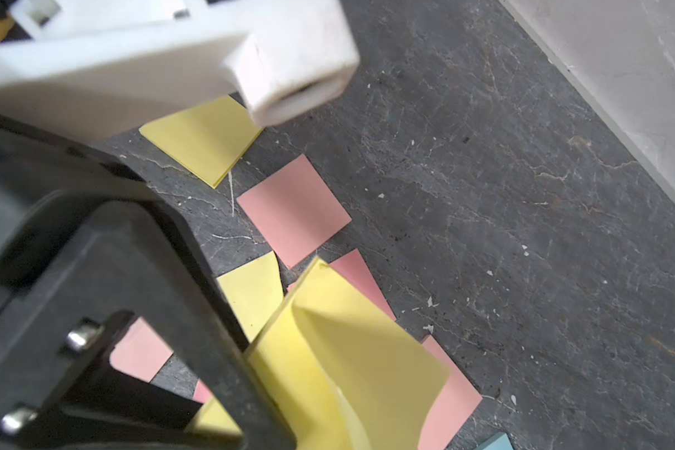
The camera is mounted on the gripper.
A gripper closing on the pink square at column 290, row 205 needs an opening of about 73 mm.
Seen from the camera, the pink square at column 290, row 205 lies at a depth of 345 mm.
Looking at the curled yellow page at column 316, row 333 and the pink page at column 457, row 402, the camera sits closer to the curled yellow page.
